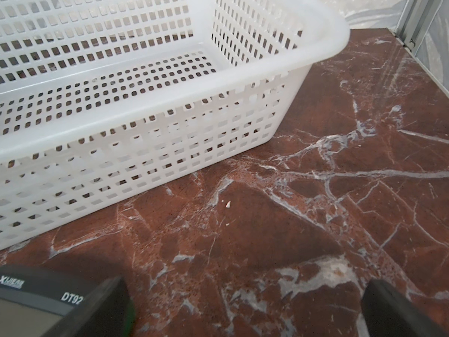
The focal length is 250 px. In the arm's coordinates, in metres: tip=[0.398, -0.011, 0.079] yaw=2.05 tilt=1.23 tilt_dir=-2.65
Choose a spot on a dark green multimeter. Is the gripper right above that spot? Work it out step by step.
Dark green multimeter: at (21, 320)
Spot straight below the gripper: (247, 331)
Offset right in the picture ~ -0.116 m
Offset up in the picture ~ -0.002 m
Picture right, in the arm's axes = (cos(yaw), sin(yaw)) = (cos(2.05), sin(2.05)) = (-0.461, 0.887)
Picture up, in the arm's axes = (-sin(yaw), cos(yaw)) = (-0.887, -0.461)
Move = offset right * picture right + offset up * picture up = -0.116 * (-0.461, 0.887) + (-0.002) * (-0.887, -0.461) = (0.055, -0.102) m
Goal = tip + move = (0.398, -0.011) + (0.055, -0.102) = (0.453, -0.113) m
Length of the move = sqrt(0.055**2 + (-0.102)**2) = 0.116 m
Lined up (within 0.02 m)? 0.116 >= 0.02, so no
